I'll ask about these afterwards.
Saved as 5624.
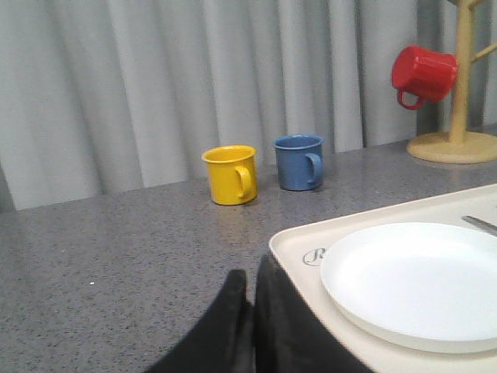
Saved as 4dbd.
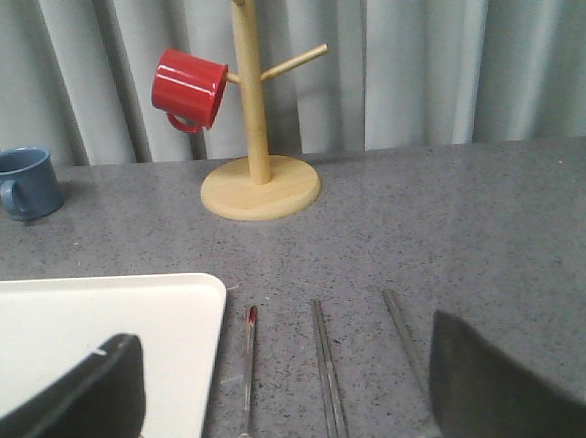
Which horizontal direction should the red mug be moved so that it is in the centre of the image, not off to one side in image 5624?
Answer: left
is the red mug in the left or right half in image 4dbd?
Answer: left
